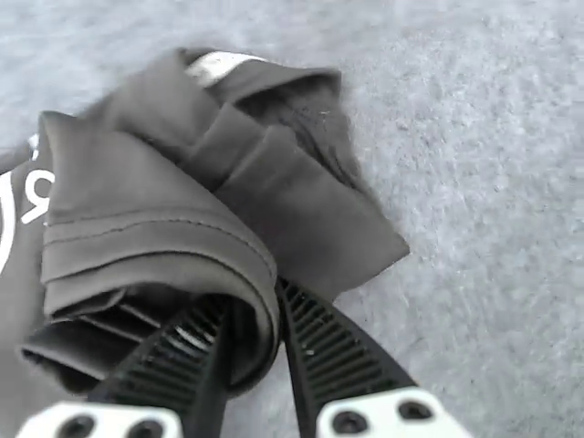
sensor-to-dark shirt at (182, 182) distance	13.1 cm
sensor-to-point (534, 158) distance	21.0 cm
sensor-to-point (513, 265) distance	20.8 cm
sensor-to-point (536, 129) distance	21.0 cm
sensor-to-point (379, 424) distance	7.0 cm
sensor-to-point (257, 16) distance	19.1 cm
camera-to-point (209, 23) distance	18.8 cm
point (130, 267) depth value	12.0 cm
